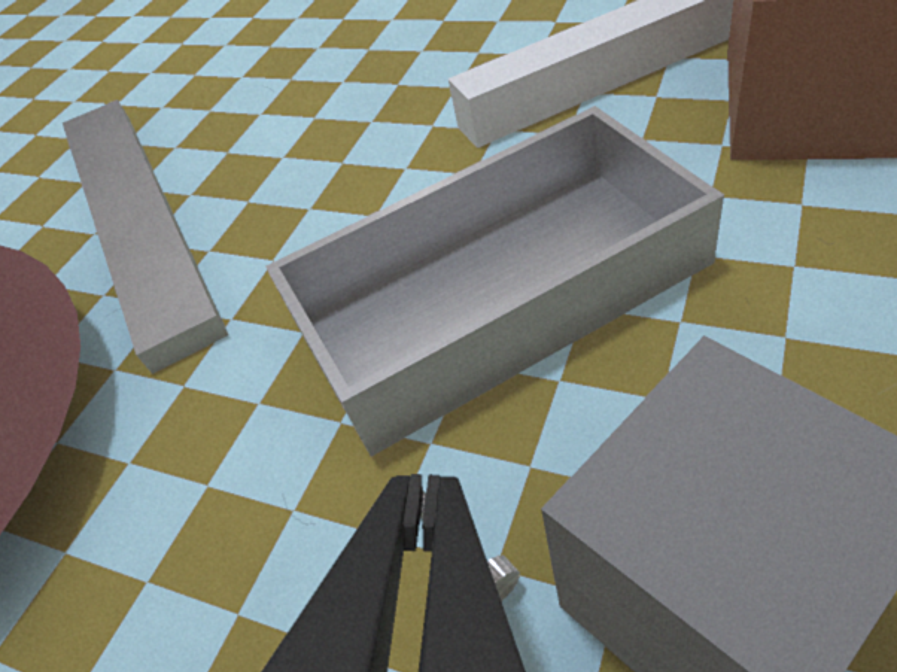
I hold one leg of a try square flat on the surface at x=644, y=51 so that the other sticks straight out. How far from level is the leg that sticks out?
0 degrees

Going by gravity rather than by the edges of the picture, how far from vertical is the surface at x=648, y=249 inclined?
0 degrees

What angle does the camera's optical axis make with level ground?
48 degrees

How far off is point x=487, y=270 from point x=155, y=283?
11.4 cm

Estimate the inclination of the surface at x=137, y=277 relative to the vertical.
90 degrees

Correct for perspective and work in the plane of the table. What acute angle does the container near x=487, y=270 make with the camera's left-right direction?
28 degrees

